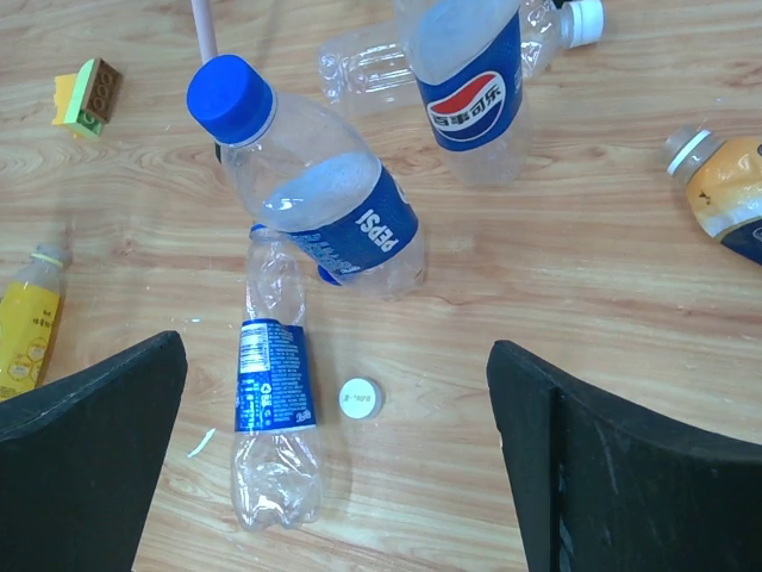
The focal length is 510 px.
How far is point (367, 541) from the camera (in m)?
0.35
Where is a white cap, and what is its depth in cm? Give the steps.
Location: (361, 398)
Endpoints: (339, 398), (382, 398)
Apparent size = 382 - 339 = 43 px
Physical size ≈ 3.2 cm
Depth = focal length × physical size / apparent size = 510 × 3.2 / 43 = 38.0 cm
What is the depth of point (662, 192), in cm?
34.5
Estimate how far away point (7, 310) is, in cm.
48.2
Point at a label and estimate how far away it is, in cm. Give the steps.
Location: (273, 380)
Endpoints: (275, 319), (275, 430)
Apparent size = 430 - 319 = 111 px
Physical size ≈ 7.6 cm
Depth = focal length × physical size / apparent size = 510 × 7.6 / 111 = 34.9 cm
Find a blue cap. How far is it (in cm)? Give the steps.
Location: (231, 100)
Endpoints: (199, 69), (259, 129)
Apparent size = √((259 - 199)² + (129 - 69)²) = 85 px
Physical size ≈ 3.2 cm
Depth = focal length × physical size / apparent size = 510 × 3.2 / 85 = 19.2 cm
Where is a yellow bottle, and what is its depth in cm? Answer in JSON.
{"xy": [4, 358], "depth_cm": 47.0}
